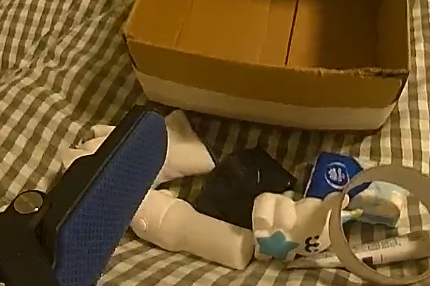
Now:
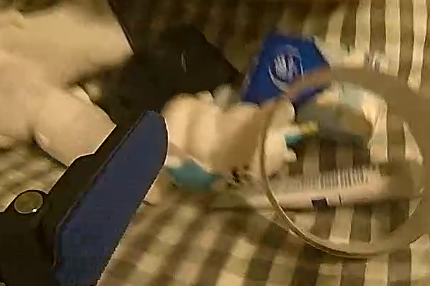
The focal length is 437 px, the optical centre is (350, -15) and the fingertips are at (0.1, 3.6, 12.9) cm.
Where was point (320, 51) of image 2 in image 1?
[359, 163]
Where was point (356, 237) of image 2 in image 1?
[395, 278]
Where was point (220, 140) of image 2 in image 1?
[298, 220]
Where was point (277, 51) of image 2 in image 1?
[329, 164]
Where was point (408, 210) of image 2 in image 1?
[428, 264]
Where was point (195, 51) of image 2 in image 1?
[264, 165]
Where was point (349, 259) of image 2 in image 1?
out of view
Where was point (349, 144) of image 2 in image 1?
[382, 225]
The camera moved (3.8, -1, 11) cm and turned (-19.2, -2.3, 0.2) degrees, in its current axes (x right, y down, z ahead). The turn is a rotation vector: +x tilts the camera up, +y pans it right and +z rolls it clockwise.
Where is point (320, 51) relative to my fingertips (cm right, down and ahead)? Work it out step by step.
Same point in image 1: (359, 163)
Lens distortion: noticeable, but triangulation still works here
Corrected for the turn = (359, 163) rotated by (19.2, 2.3, -0.2) degrees = (376, 8)
Parallax in x = 376 - 320 = 56 px
Pixels from centre = 376 - 350 = 26 px
Depth = (focal length * move right - pixels from centre * move ahead) / parallax = (437 * 3.8 - 26 * 11) / 56 = (1660.6 - 286) / 56 = 1374.6 / 56 = 24.5 cm
Right of the camera = (x - centre x) * depth / focal length = (320 - 350) * 24.5 / 437 = -1.7 cm
Down from the camera = (y - centre y) * depth / focal length = (51 - (-15)) * 24.5 / 437 = 3.7 cm
From the fingertips = (right, down, depth) - fingertips = (-1.7, 3.7, 24.5) - (0.1, 3.6, 12.9) = (-1.8, 0.1, 11.6) cm
Would closing now pinch that exact spot? no
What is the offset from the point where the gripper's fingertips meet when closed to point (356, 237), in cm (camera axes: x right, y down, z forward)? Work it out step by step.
Same point in image 1: (395, 278)
Lens distortion: too large to triangulate
Estimated depth: about 17.1 cm
Right of the camera: about 0.3 cm
Down from the camera: about 11.2 cm
From the fingertips = (right, down, depth) - fingertips = (0.3, 11.2, 17.1) - (0.1, 3.6, 12.9) = (0.2, 7.6, 4.2) cm
Would closing now pinch that exact spot? no
